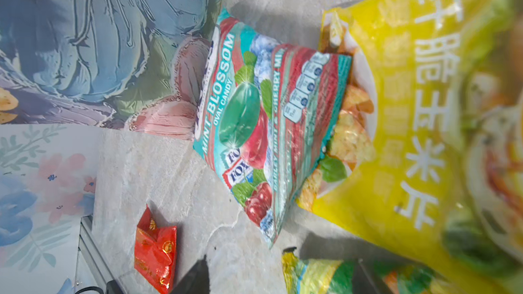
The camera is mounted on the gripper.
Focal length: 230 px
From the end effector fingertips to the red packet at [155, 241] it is 241 mm.
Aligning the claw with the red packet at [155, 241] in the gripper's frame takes 148 mm to the left and 133 mm down.
